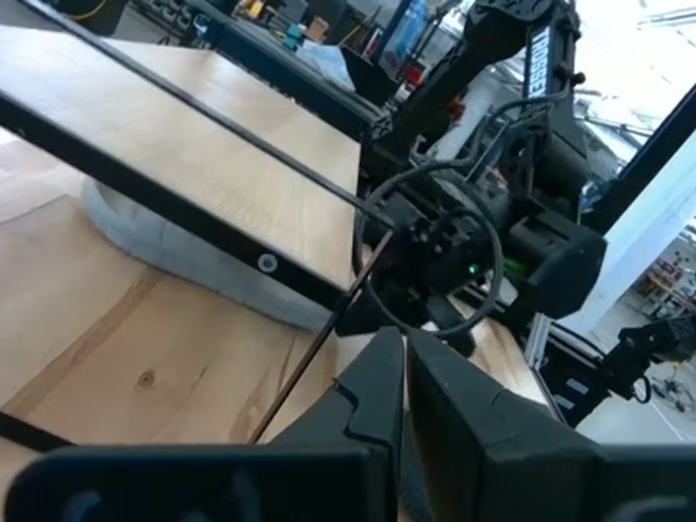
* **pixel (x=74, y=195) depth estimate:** 333 mm
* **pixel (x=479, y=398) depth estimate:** 69 mm
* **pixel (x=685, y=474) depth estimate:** 34 mm
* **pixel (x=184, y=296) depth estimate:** 316 mm
